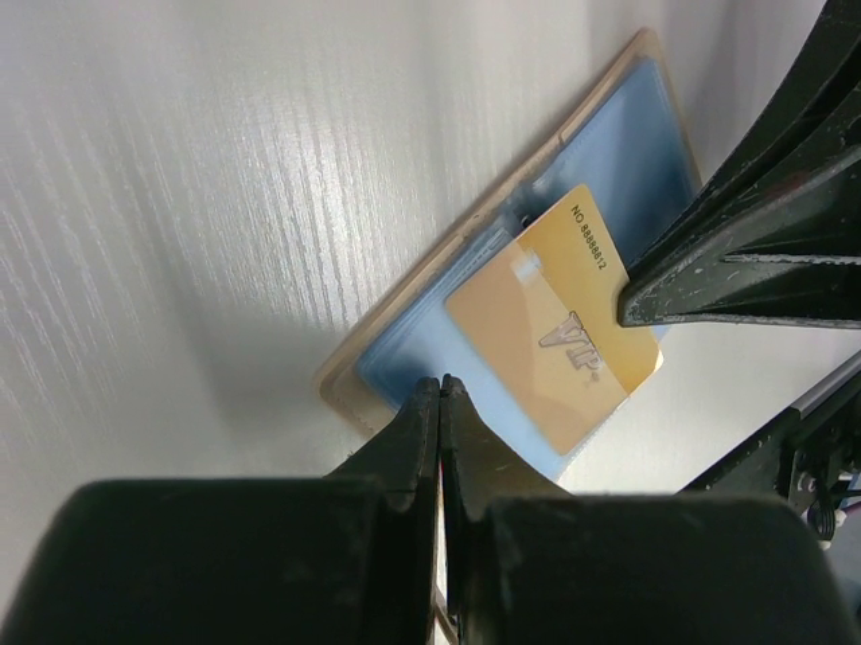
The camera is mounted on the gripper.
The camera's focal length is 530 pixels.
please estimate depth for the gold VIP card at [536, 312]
About 16.3 centimeters
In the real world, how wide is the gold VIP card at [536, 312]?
About 5.5 centimeters
